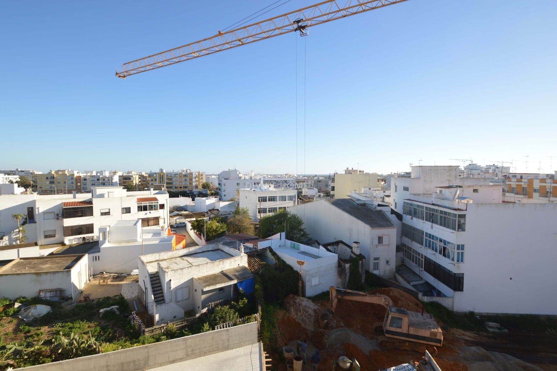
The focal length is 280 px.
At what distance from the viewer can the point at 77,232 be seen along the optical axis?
28891 mm

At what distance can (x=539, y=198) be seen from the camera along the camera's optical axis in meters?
27.5

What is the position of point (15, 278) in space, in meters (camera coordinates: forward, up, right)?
(16.20, -5.35, -15.21)

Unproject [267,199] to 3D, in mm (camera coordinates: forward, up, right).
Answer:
(45812, -2322, -1730)

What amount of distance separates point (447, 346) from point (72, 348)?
61.0 ft

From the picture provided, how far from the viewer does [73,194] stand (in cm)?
3120

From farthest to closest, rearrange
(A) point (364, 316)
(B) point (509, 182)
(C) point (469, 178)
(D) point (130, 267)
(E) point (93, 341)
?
(B) point (509, 182)
(C) point (469, 178)
(D) point (130, 267)
(A) point (364, 316)
(E) point (93, 341)

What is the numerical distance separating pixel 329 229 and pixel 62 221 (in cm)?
2733

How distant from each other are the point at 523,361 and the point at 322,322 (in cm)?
1160

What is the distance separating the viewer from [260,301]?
15125mm

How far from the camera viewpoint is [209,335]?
1209 centimetres

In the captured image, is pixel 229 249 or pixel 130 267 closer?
pixel 229 249

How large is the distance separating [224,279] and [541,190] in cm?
4121

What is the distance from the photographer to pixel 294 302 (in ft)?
53.4

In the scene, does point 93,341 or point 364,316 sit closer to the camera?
point 93,341

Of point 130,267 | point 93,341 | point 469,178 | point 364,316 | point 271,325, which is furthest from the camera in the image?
point 469,178

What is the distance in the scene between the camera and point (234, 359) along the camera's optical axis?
11898 millimetres

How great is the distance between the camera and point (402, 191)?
29.6 m

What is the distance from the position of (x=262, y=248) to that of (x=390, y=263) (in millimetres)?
11175

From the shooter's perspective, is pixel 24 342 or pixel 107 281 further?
pixel 107 281

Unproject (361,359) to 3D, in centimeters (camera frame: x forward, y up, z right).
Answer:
(1417, -878, 421)

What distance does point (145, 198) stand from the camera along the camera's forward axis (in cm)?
3350

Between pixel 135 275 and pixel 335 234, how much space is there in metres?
17.8
